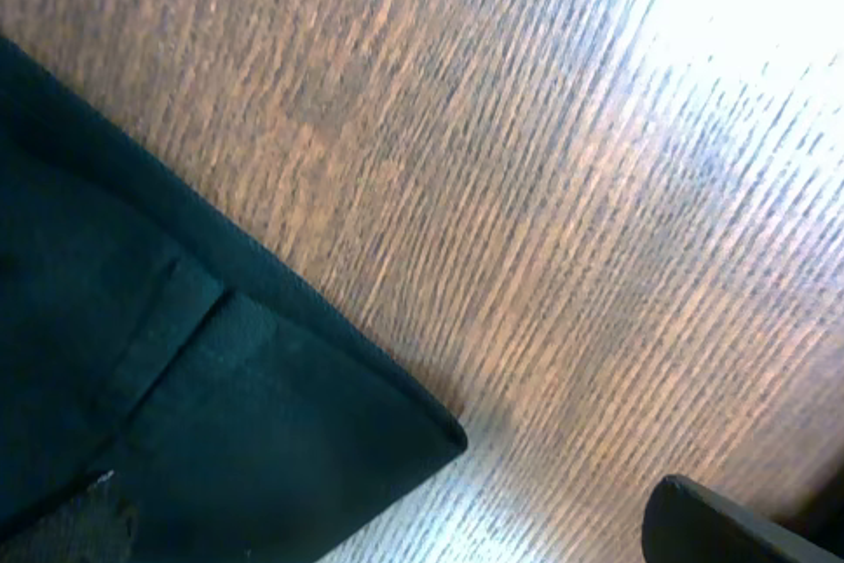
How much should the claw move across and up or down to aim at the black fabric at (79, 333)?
Needs 6.5 centimetres to the left and 1.4 centimetres up to point at the black fabric at (79, 333).

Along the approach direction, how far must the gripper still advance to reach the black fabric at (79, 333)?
3.3 centimetres forward.

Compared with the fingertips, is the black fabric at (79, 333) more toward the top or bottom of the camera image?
The black fabric at (79, 333) is nearer the top of the camera image than the fingertips.

